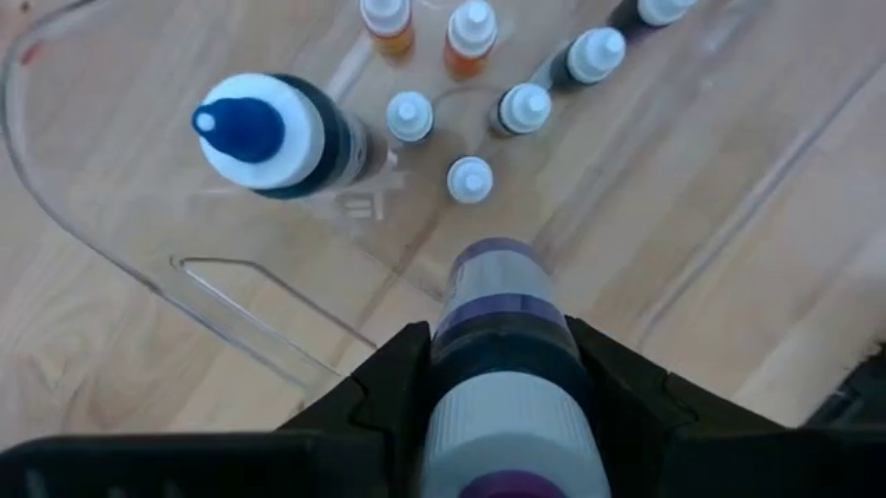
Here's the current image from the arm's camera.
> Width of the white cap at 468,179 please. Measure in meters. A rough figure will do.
0.02 meters
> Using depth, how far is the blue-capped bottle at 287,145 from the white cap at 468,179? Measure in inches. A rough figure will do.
3 inches
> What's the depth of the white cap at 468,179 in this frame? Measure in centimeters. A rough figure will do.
18 centimeters
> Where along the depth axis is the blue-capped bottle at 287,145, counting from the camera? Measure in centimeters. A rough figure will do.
11 centimeters
